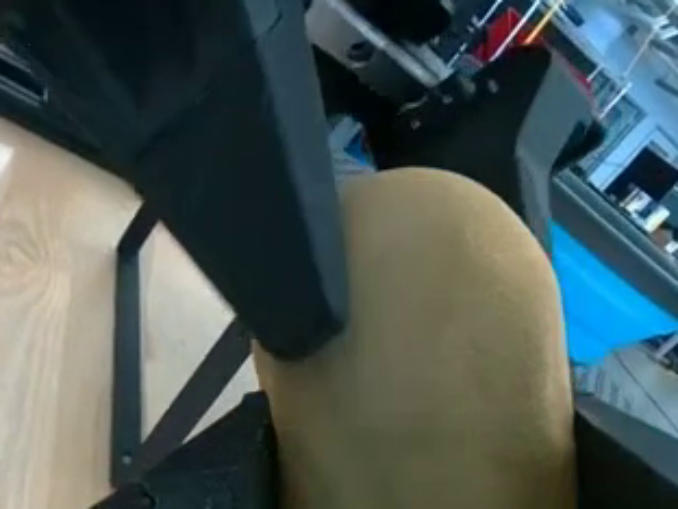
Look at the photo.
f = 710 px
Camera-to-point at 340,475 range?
9.1 cm.
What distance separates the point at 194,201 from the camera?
9.1 cm.
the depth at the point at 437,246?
9.3 cm.
